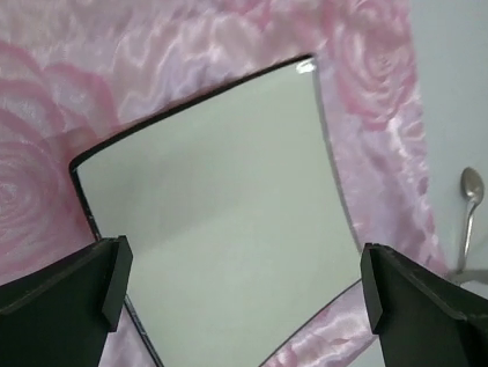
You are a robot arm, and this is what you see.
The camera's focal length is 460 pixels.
remaining end effector advance to the pink cloth @ (13,78) (cm): 11
hand lateral shift for the pink cloth @ (13,78) (cm; positive means right): -12
